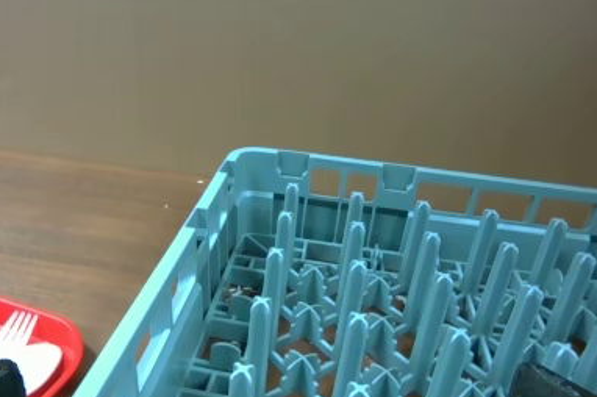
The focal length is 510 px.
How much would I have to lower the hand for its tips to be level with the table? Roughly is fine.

approx. 19 centimetres

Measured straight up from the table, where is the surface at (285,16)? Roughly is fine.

approx. 20 centimetres

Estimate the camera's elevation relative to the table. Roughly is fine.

approx. 26 centimetres

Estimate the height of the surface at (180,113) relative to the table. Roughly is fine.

approx. 8 centimetres

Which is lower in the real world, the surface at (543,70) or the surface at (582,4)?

the surface at (543,70)

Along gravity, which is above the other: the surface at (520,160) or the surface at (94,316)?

the surface at (520,160)

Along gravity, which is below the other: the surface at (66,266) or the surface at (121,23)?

the surface at (66,266)

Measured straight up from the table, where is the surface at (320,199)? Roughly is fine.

approx. 6 centimetres

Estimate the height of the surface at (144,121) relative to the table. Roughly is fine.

approx. 6 centimetres

